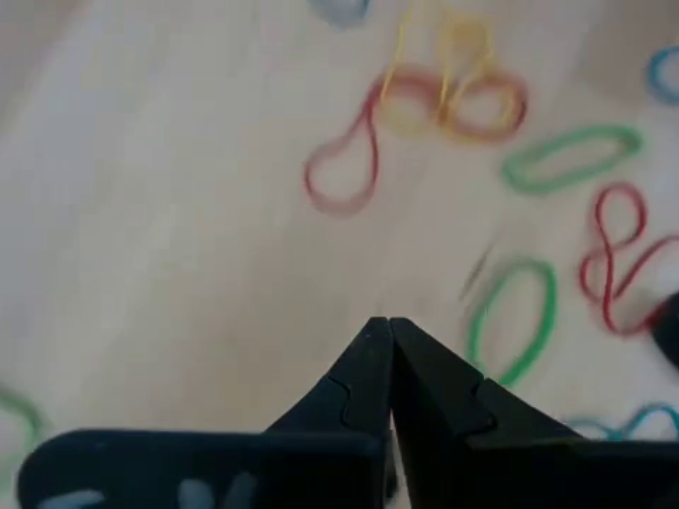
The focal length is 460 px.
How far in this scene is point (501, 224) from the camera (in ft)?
0.795

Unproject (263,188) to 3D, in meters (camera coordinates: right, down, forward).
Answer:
(-0.038, -0.033, 0.229)

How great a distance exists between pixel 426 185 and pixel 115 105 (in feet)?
0.530

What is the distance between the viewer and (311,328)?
0.226 m

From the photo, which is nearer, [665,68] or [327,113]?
[327,113]

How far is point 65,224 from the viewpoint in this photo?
21.7 centimetres

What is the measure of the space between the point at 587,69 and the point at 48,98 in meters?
0.284

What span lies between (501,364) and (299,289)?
0.363 feet

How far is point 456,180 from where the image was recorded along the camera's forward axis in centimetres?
24.2

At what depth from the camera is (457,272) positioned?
237 millimetres

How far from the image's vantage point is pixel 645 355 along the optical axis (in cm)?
24.5

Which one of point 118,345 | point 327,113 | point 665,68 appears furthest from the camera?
point 665,68

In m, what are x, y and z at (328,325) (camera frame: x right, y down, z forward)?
(-0.005, 0.035, 0.227)

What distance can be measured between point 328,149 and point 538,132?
115 mm

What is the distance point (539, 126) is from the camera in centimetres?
25.0

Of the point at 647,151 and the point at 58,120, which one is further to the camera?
the point at 647,151

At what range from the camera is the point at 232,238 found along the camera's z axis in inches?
8.87

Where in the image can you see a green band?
[514,318]
